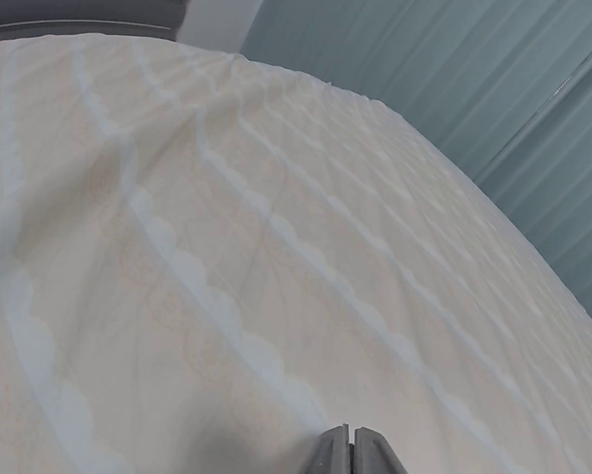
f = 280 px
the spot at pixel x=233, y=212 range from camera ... 7.3 inches
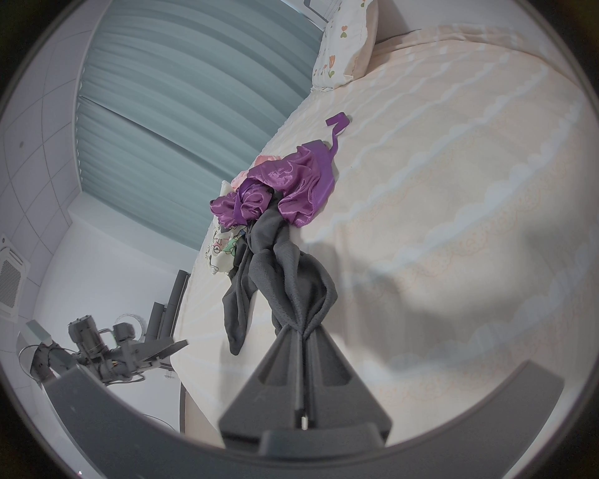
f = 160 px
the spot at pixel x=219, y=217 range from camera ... 11.3 inches
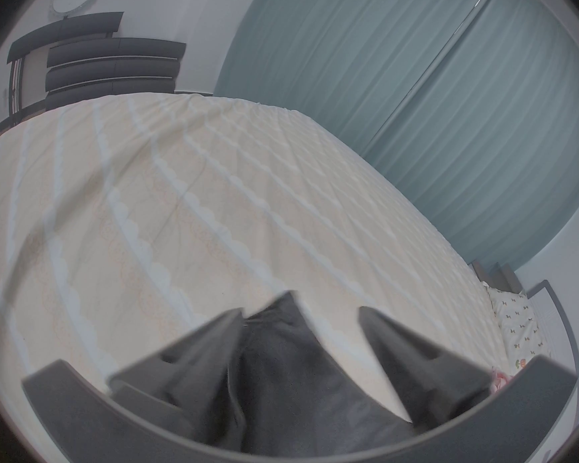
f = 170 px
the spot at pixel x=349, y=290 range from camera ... 8.3 inches
